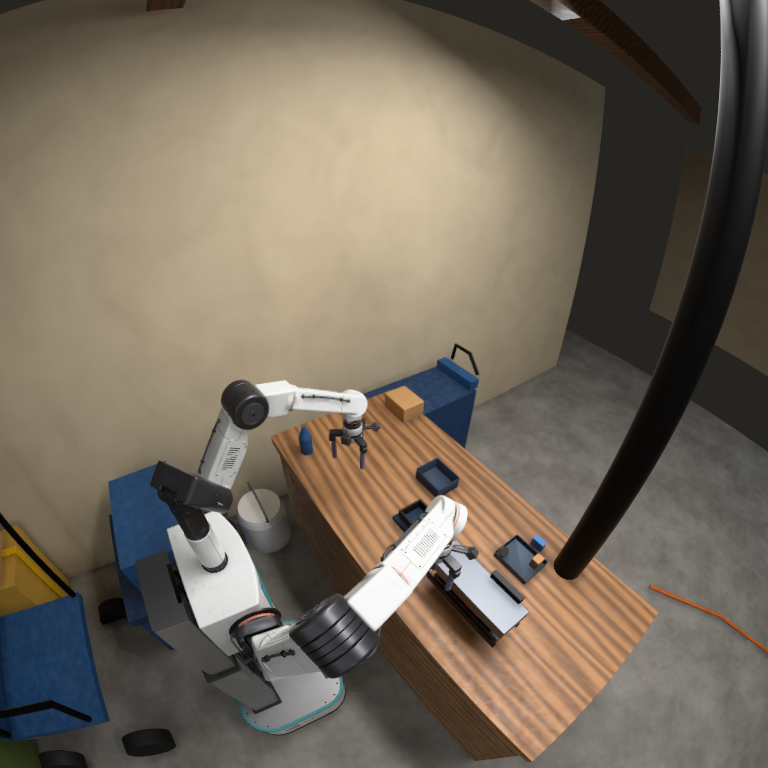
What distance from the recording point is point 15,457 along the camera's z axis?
133.7 centimetres

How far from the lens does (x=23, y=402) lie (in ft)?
4.216

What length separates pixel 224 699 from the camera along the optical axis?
1412 mm

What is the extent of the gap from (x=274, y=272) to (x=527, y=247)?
79.73 inches

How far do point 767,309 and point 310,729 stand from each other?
735.9 cm

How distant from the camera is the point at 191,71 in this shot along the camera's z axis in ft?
3.581

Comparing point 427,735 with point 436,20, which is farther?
point 436,20

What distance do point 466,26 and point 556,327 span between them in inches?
114.59

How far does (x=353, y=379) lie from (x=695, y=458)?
323.9 cm

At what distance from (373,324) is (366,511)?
3.921ft

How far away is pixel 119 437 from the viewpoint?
1.691 m

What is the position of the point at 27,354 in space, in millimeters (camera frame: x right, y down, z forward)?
(-1575, -130, 1224)

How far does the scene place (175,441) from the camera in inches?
75.23

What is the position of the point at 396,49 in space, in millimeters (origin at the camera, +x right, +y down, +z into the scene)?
(64, -1701, 1486)

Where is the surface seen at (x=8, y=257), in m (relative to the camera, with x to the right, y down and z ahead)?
(-1.515, -0.510, 1.004)

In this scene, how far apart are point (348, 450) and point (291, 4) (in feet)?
6.912

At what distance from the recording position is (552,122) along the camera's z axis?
2309 millimetres

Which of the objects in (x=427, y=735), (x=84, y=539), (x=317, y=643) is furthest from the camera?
(x=84, y=539)

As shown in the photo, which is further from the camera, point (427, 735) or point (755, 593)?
point (755, 593)

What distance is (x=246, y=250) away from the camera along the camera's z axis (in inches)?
65.65

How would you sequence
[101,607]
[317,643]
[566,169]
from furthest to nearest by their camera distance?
[566,169]
[101,607]
[317,643]

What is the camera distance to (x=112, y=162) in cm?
111.5

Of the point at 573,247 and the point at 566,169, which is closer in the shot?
the point at 566,169
